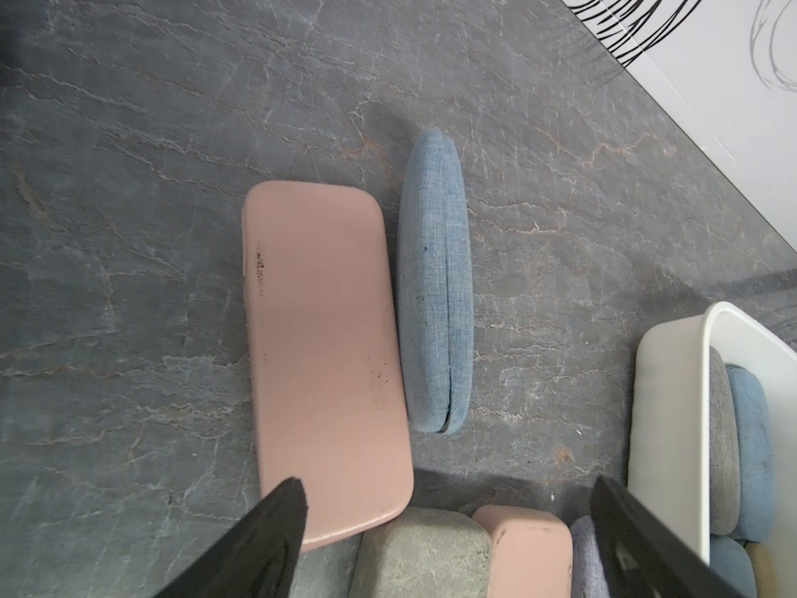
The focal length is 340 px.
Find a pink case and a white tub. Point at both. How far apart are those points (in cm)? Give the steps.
Pink case: at (327, 379), depth: about 16.4 cm
White tub: at (668, 431), depth: about 26.4 cm
Gap across the image: about 23.7 cm
Depth gap = 26.4 - 16.4 = 10.0 cm
Total distance = sqrt(gap across the image^2 + depth gap^2) = sqrt(23.7^2 + 10.0^2) = 25.7 cm
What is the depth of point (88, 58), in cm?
16.4
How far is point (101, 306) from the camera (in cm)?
15.1
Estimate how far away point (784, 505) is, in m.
0.358
